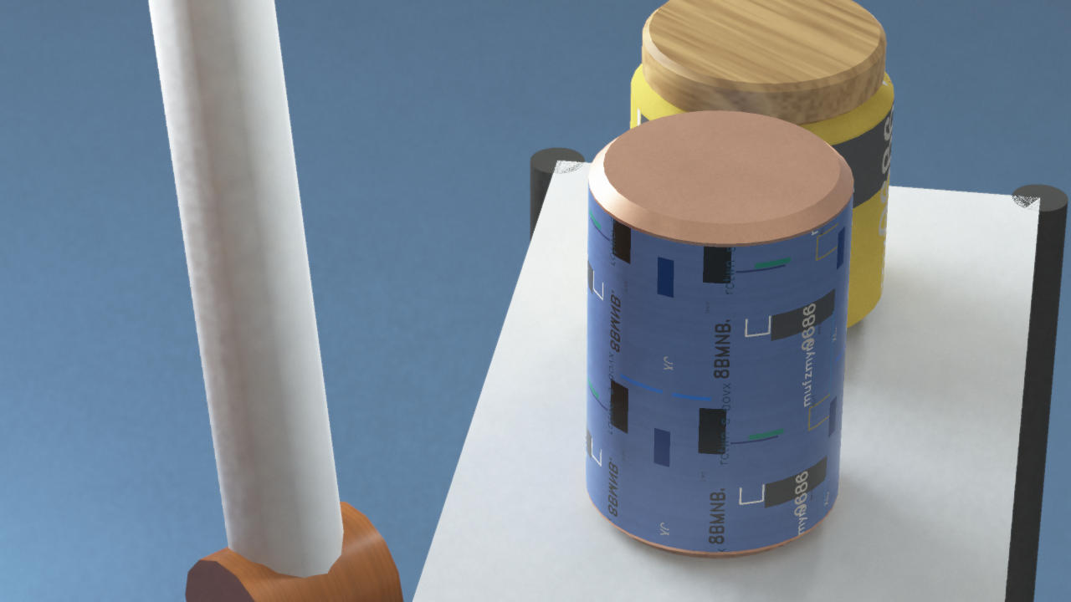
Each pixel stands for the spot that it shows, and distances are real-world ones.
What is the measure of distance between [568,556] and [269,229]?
1.305 feet

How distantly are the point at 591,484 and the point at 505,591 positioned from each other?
4.7cm

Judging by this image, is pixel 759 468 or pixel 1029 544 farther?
pixel 1029 544

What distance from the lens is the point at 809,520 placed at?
1043 millimetres

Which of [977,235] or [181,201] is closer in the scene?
[977,235]

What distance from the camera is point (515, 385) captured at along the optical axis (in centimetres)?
112.1

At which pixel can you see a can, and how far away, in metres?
[716, 331], 0.997 metres

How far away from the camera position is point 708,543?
1.033 metres

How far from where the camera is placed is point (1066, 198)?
1223 millimetres

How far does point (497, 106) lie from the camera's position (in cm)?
222.3

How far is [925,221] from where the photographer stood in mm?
1210

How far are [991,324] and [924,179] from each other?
3.273 feet

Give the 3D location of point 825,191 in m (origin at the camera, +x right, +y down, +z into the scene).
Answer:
(0.080, -0.030, 1.000)

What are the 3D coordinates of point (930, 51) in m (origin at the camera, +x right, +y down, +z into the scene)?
(0.249, -0.157, 2.287)

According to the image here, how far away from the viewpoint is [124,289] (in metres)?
2.033

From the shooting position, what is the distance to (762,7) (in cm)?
113.4

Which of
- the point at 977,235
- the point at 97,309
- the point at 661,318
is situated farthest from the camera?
the point at 97,309

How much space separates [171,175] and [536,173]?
3.056ft
